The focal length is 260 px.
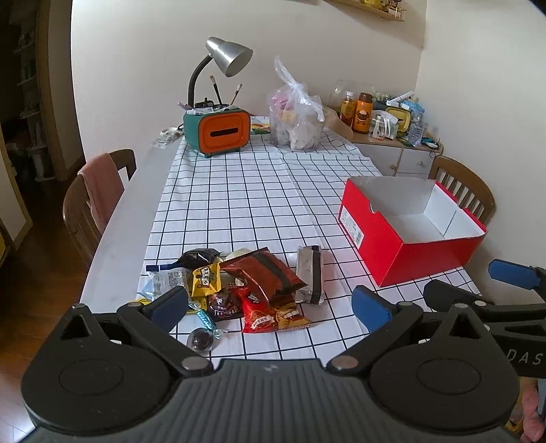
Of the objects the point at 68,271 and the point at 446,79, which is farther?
the point at 68,271

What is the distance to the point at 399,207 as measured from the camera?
60.5 cm

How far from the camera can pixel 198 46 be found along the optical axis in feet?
2.997

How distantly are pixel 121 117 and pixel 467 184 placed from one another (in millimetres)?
1738

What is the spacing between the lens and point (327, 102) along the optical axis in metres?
1.195

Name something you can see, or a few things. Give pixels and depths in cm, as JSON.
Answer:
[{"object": "open red box", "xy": [413, 225], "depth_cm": 59.4}, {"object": "cluttered sideboard", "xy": [392, 136], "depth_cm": 109.4}, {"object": "dark red packet", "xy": [266, 273], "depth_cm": 35.5}, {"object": "filled plastic bag", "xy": [295, 118], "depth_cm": 82.3}, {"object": "silver packet", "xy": [309, 274], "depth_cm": 42.5}, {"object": "lamp", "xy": [228, 56], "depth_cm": 75.4}]

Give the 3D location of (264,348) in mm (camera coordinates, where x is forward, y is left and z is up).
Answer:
(335, 8, -173)

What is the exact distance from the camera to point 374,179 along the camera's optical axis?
543mm

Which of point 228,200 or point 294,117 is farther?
point 294,117

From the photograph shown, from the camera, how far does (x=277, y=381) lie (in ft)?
0.174

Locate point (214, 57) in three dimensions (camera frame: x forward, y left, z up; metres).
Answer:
(0.787, 0.211, 0.635)

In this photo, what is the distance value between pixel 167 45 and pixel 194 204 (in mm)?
870

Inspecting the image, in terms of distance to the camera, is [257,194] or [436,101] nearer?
[257,194]

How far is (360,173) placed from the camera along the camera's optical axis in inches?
31.89

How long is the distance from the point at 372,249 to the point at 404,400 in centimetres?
44.1

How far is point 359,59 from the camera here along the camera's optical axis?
1081 mm

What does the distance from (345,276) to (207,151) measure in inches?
23.10

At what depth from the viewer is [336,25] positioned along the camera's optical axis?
0.948m
